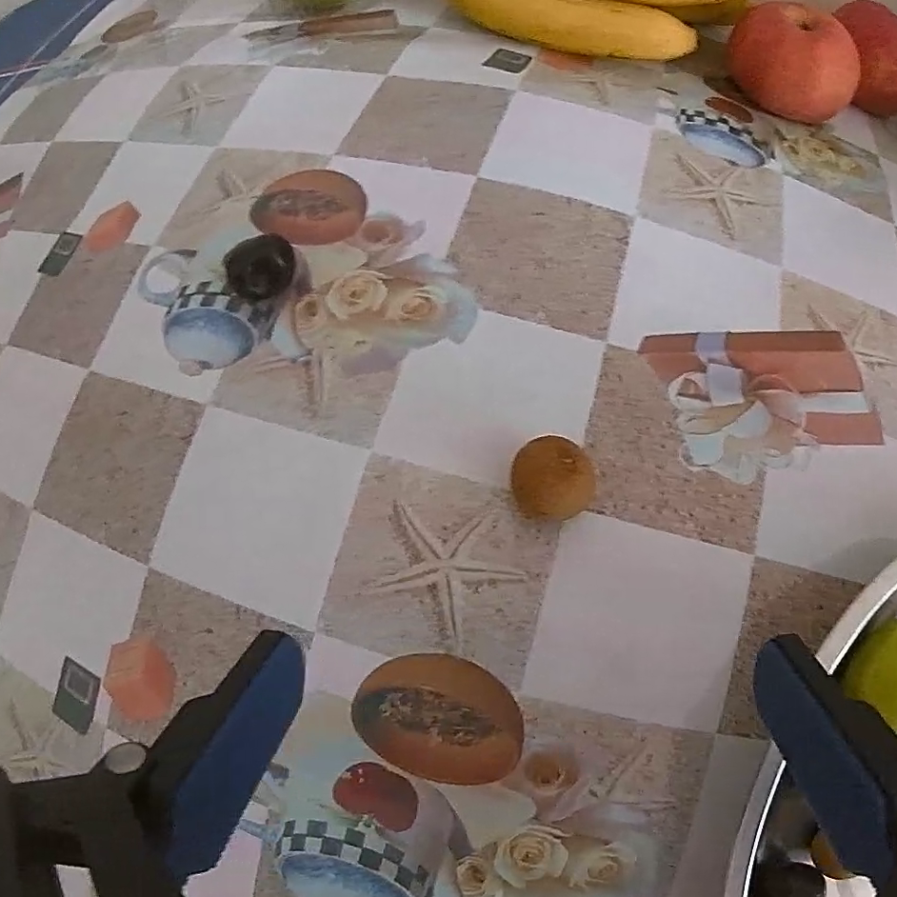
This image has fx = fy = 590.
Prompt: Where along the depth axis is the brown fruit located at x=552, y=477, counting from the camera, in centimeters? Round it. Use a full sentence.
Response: The range from the camera to the brown fruit located at x=552, y=477 is 17 cm.

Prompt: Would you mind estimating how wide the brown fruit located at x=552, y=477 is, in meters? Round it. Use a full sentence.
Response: Measured across, the brown fruit located at x=552, y=477 comes to 0.03 m.

